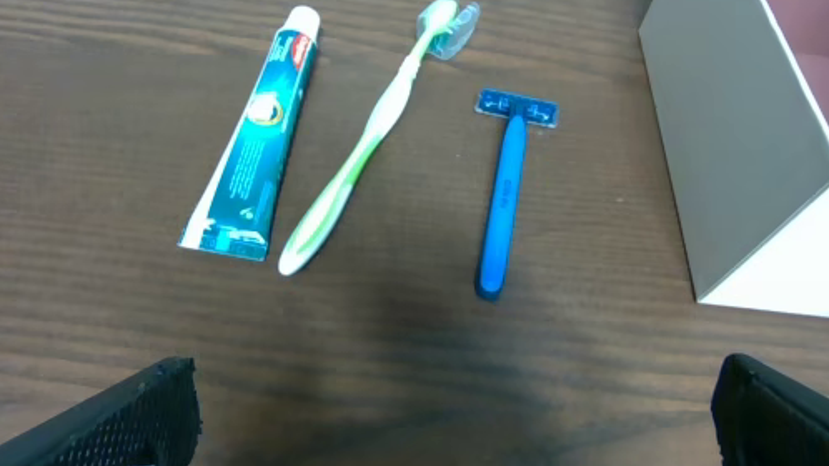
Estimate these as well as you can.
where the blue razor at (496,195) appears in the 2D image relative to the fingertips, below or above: above
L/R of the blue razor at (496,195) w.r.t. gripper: right
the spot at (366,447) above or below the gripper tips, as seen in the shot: below
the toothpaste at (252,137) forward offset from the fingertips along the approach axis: 15.6 cm
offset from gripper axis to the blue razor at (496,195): right: 2.3 cm, then down: 3.5 cm
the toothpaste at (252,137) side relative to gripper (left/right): left
